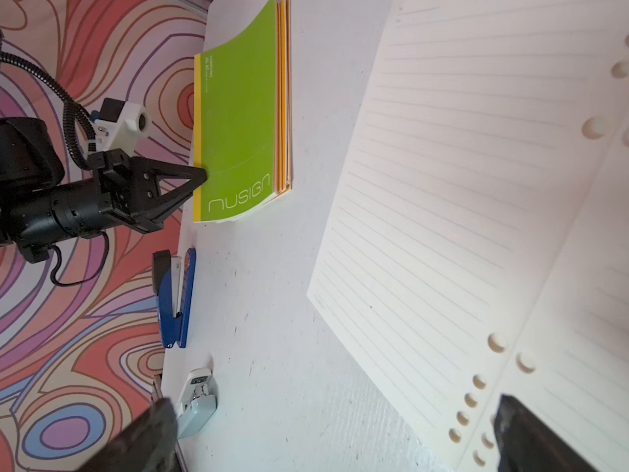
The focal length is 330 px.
[INFO] Euclidean distance to the notebook near (243, 71) from fingertips: 414 mm
